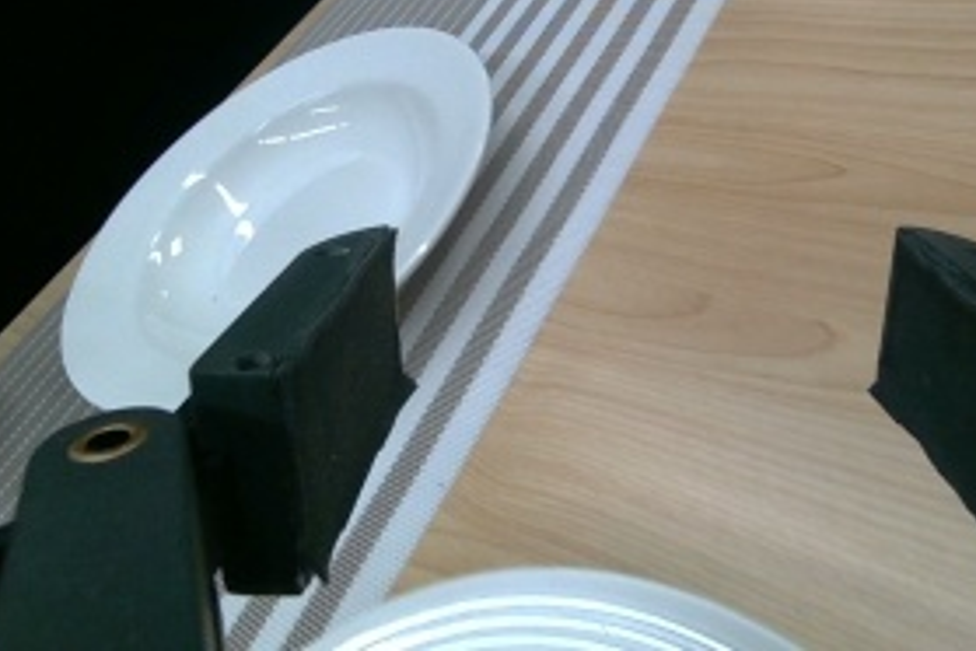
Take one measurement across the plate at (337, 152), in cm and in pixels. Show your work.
True span ≈ 20.9 cm
Edges: (65, 328), (489, 90)
Span in the image = √((489 − 65)² + (328 − 90)²) = 486 px
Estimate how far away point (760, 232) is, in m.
0.25
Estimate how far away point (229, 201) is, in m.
0.37
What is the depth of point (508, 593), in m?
0.15
